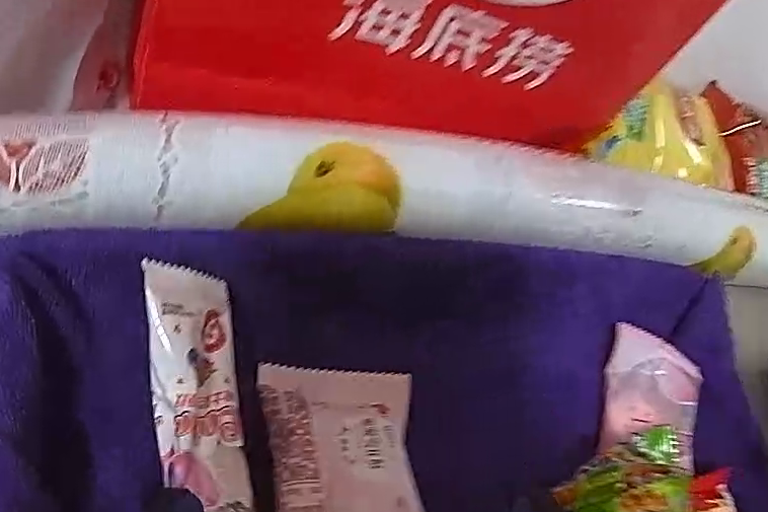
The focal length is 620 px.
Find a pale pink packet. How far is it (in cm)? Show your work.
Position in the image: (344, 469)
Edges: (273, 473), (409, 460)
Span in the image = √((409 − 273)² + (473 − 460)²) = 137 px
Actual span ≈ 4.4 cm
Distance from the camera = focal length × actual span ÷ span in the image = 620 × 4.4 ÷ 137 = 19.9 cm
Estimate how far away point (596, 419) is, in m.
0.27
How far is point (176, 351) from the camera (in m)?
0.17
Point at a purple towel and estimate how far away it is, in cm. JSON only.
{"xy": [471, 307], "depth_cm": 25.8}
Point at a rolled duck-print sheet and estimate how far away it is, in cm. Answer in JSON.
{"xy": [167, 186], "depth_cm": 17.9}
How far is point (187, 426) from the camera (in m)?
0.17
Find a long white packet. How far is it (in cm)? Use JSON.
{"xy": [198, 398], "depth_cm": 17.5}
